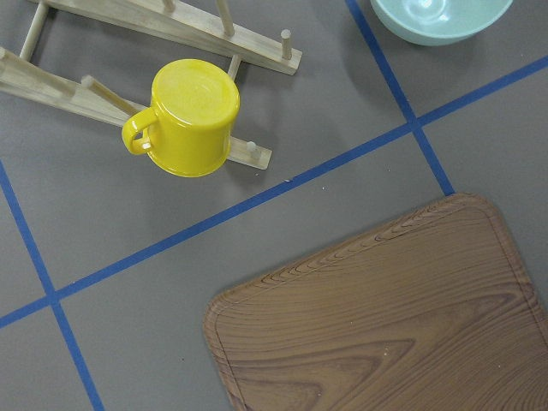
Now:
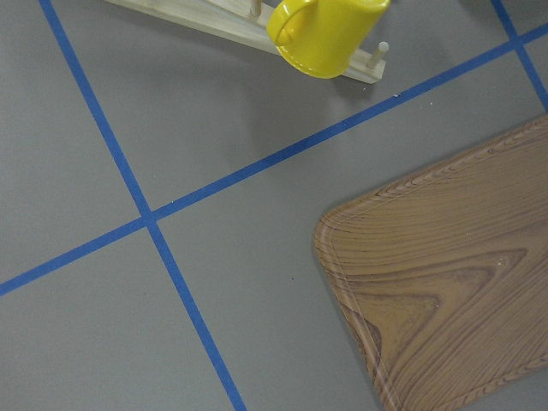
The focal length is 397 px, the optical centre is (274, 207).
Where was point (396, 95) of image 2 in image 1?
[287, 180]
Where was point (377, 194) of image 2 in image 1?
[262, 281]
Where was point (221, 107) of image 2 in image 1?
[121, 193]
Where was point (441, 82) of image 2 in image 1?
[333, 167]
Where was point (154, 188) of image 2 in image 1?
[58, 269]
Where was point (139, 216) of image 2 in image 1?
[43, 295]
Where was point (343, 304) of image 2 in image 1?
[227, 388]
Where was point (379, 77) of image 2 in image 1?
[265, 166]
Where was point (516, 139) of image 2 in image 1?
[406, 226]
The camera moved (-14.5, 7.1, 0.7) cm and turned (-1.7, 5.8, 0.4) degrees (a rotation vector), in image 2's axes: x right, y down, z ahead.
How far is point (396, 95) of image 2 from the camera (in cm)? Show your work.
Match in image 1: (287, 180)
Lens distortion: small
Without the rotation = (287, 180) rotated by (1.7, -5.8, -0.4) degrees = (247, 168)
Disparity in x = 247 - 396 = -149 px
Pixels from centre = 247 - 274 = -27 px
Depth = (focal length × move right - pixels from centre × move ahead) / disparity = (397 × (-14.5) - (-27) × 0.7) / (-149) = (-5756.5 - (-18.9)) / (-149) = -5737.6 / (-149) = 38.5 cm
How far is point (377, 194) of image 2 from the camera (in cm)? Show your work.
Match in image 1: (262, 281)
Lens distortion: small
Without the rotation = (262, 281) rotated by (1.7, -5.8, -0.4) degrees = (222, 270)
Disparity in x = 222 - 377 = -155 px
Pixels from centre = 222 - 274 = -52 px
Depth = (focal length × move right - pixels from centre × move ahead) / disparity = (397 × (-14.5) - (-52) × 0.7) / (-155) = (-5756.5 - (-36.4)) / (-155) = -5720.1 / (-155) = 36.9 cm
